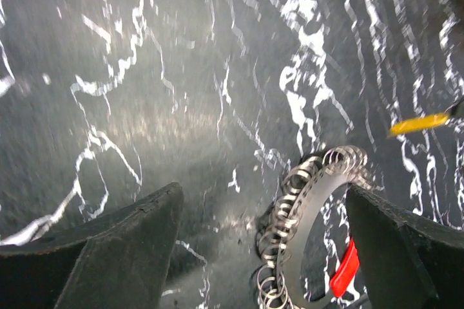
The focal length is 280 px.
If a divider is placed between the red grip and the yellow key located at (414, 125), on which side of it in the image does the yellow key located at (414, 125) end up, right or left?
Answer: Right
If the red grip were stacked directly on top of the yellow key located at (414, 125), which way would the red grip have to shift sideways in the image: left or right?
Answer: Right
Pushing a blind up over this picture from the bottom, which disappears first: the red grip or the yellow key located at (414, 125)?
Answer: The red grip
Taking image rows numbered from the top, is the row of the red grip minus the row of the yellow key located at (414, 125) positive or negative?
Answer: Positive
